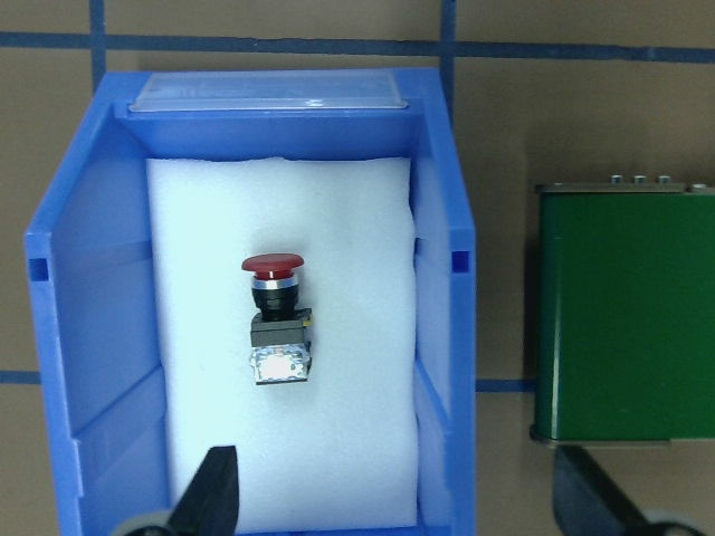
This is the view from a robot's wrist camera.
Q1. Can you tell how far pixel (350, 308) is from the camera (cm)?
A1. 34.1 cm

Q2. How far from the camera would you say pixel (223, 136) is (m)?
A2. 0.308 m

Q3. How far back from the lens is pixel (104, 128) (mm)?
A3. 280 mm

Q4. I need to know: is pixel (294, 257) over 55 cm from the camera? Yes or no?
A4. No

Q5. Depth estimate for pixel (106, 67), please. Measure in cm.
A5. 34.0 cm

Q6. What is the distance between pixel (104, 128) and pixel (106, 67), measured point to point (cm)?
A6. 8.7 cm

